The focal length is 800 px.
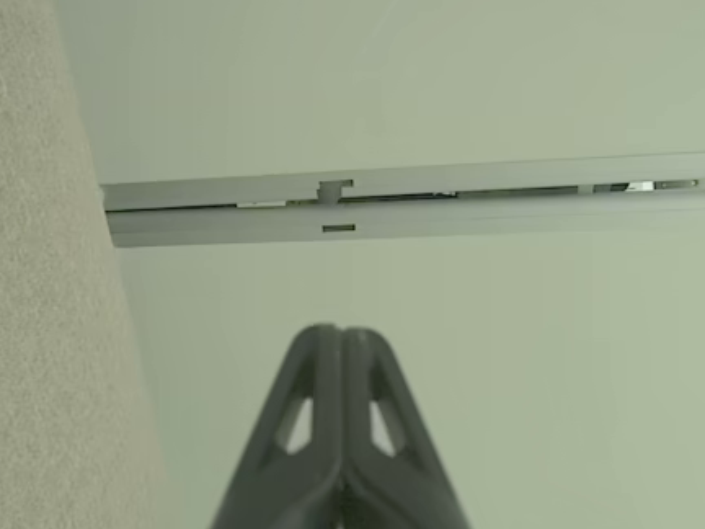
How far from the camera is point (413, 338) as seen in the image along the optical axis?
0.892 metres

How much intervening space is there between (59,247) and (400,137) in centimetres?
48.5

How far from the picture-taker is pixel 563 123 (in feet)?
2.591

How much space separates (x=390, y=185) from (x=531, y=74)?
17.0 centimetres

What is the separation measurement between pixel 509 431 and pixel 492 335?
0.135 metres

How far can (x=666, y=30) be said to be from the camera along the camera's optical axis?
74.6cm

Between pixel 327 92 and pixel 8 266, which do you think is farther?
pixel 327 92

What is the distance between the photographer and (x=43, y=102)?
0.364 meters

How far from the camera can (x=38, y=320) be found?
337 millimetres

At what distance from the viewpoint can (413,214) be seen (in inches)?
32.96

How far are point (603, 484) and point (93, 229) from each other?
76.7cm

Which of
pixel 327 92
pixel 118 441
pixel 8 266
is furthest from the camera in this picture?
pixel 327 92

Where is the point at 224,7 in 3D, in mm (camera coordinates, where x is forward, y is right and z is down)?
(746, -118, -237)

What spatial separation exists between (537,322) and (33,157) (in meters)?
0.650

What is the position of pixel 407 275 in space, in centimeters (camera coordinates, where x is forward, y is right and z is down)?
(86.5, 5.9, 1.2)

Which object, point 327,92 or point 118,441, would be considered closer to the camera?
point 118,441

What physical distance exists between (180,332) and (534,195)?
1.363 feet

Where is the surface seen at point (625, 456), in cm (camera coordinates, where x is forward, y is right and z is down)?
(96.1, 32.8, 23.1)

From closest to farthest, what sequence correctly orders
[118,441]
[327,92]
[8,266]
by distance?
[8,266] < [118,441] < [327,92]

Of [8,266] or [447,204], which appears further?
[447,204]

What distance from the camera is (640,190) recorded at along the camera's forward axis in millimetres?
819

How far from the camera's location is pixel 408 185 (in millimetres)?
823

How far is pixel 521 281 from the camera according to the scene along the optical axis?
0.866 m
